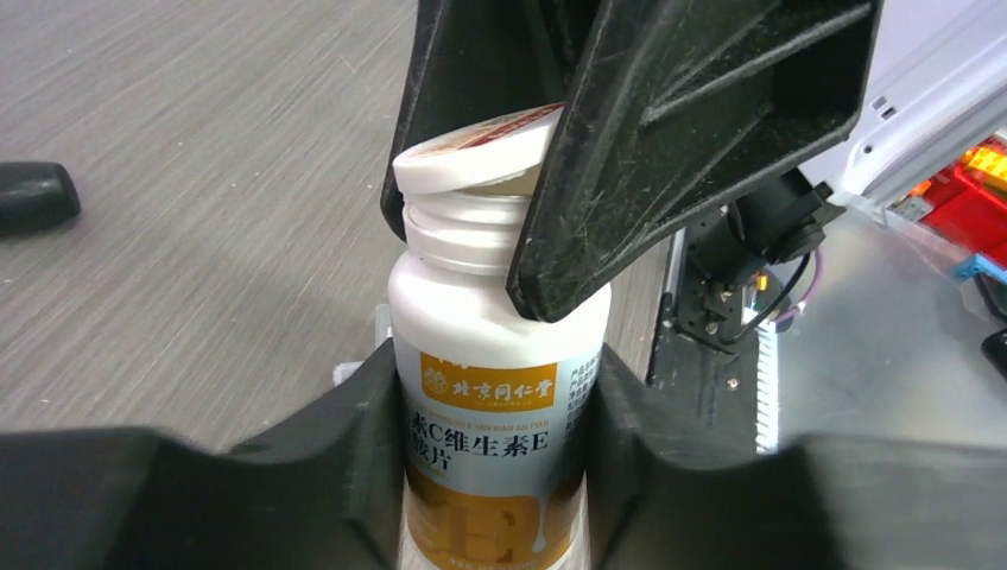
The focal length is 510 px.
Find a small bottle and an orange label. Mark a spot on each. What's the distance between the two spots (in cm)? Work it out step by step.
Small bottle: at (498, 371), depth ≈ 9.5 cm
Orange label: at (473, 388), depth ≈ 9.8 cm
Gap in the image plane ≈ 0.6 cm
Depth gap = 9.8 − 9.5 = 0.3 cm
Total distance = √(gap in the image plane² + depth gap²) = √(0.6² + 0.3²) = 0.7 cm
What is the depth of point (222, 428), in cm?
32.0
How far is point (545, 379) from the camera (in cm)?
9.8
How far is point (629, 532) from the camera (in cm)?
8.0
